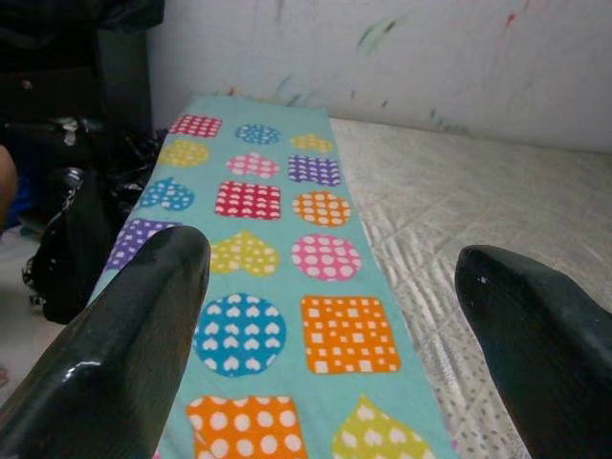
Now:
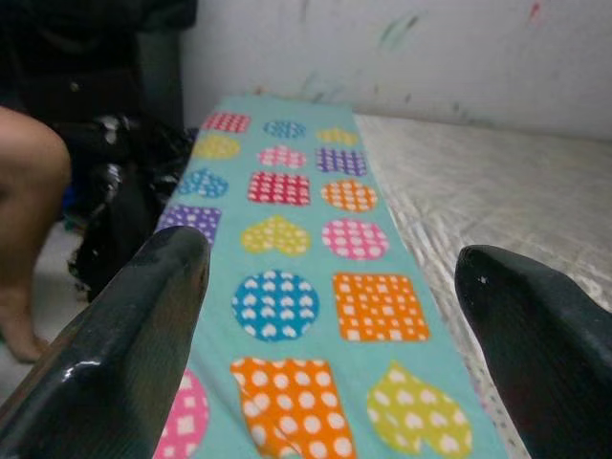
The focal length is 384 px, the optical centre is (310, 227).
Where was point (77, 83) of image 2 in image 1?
[30, 81]
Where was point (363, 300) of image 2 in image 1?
[333, 327]
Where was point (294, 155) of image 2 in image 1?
[265, 163]
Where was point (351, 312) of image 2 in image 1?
[319, 340]
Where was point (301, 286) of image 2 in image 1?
[268, 311]
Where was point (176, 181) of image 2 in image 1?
[140, 189]
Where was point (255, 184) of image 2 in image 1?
[223, 195]
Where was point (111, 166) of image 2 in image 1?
[72, 170]
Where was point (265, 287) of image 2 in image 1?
[229, 313]
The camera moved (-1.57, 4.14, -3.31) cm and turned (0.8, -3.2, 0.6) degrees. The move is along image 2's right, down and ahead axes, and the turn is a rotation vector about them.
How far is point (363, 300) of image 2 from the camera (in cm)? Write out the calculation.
Same point in image 1: (333, 327)
Lens distortion: small
With the camera's turn undone = (333, 327) rotated by (-0.8, 3.2, -0.6) degrees = (356, 333)
Parallax in y = 333 - 300 = 33 px
Pixels from centre = 333 - 227 = 106 px
Depth = (focal length · move down - pixels from centre · move ahead) / parallax = (384 · 4.14 - 106 · (-3.31)) / 33 = (1589.76 - (-350.86)) / 33 = 1940.62 / 33 = 58.8 cm
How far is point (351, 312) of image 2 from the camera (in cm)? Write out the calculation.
Same point in image 1: (319, 340)
Lens distortion: small
With the camera's turn undone = (319, 340) rotated by (-0.8, 3.2, -0.6) degrees = (342, 346)
Parallax in y = 346 - 312 = 34 px
Pixels from centre = 346 - 227 = 119 px
Depth = (focal length · move down - pixels from centre · move ahead) / parallax = (384 · 4.14 - 119 · (-3.31)) / 34 = (1589.76 - (-393.89)) / 34 = 1983.65 / 34 = 58.3 cm
